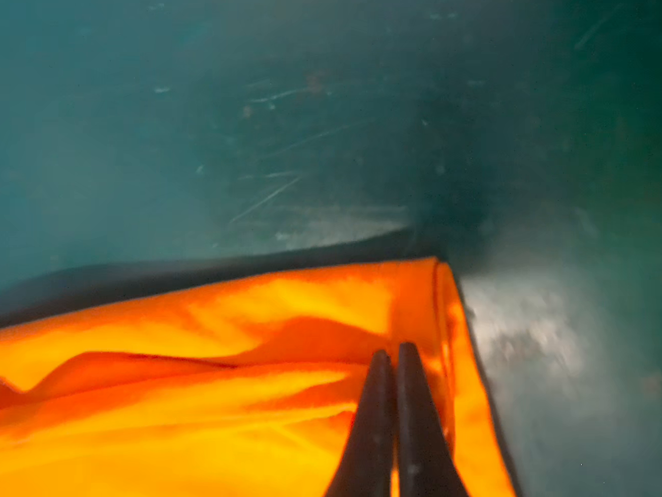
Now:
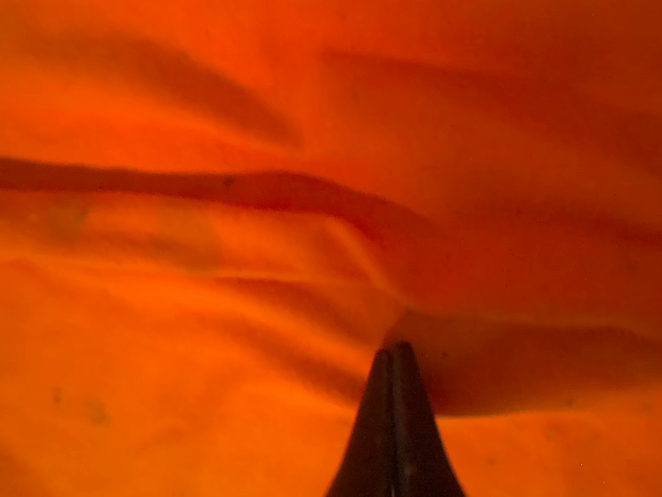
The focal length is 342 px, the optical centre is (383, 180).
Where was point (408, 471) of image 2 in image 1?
on the gripper
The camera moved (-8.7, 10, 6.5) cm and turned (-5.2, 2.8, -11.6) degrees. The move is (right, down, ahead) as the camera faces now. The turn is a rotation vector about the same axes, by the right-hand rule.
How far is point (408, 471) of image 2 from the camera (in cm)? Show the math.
Same point in image 1: it moves with the camera, so can't triangulate
Estimated depth ~ 5.8 cm
